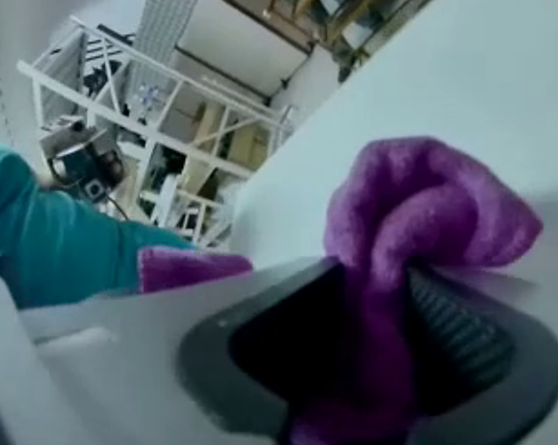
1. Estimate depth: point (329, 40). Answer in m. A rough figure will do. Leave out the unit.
1.18
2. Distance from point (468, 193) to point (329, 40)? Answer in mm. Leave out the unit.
1418
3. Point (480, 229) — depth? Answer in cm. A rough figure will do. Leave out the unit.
10
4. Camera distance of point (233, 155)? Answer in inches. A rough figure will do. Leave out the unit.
82
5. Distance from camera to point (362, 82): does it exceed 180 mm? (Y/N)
Y
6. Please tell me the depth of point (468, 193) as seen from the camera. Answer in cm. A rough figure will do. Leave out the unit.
9
